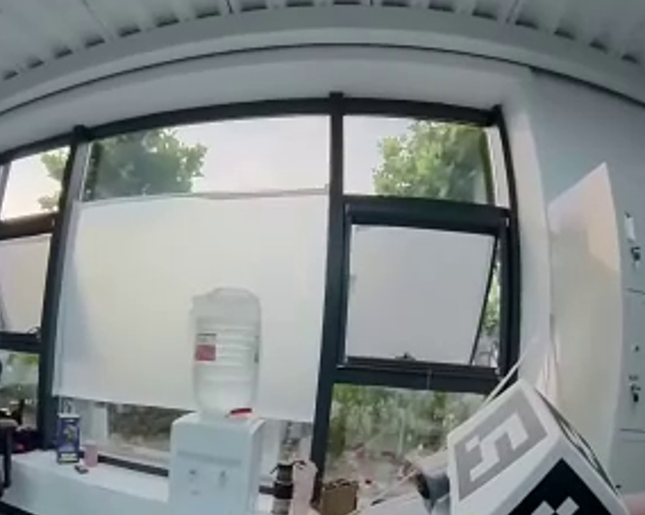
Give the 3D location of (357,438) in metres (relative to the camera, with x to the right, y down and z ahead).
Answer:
(0.213, 0.885, 1.577)

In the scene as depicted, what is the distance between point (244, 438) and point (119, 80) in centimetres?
203.6

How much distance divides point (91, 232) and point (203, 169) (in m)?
0.784

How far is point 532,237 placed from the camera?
1622mm

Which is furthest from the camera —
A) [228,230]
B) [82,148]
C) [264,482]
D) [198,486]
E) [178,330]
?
[82,148]

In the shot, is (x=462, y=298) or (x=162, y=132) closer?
(x=462, y=298)

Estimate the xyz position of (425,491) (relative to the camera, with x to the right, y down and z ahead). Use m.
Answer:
(0.068, 0.129, 0.171)

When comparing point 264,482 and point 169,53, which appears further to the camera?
point 169,53

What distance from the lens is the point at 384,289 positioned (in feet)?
5.874

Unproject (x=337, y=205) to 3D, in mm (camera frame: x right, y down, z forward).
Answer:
(75, -261, 1809)

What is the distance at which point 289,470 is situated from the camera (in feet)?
4.145

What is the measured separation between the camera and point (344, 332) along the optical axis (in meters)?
1.682

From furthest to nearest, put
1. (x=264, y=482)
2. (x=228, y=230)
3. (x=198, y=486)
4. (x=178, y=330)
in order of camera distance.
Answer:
(x=228, y=230) > (x=178, y=330) > (x=264, y=482) > (x=198, y=486)

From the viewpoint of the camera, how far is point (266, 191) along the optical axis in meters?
1.875

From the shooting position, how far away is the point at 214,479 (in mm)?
918

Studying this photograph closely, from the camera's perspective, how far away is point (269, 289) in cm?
172.8

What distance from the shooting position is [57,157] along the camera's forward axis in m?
2.061

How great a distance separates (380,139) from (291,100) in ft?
1.754

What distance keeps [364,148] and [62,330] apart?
2056 mm

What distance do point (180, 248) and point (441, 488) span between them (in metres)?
1.841

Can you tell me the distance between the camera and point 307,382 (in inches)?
62.91

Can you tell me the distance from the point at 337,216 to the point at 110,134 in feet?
5.147
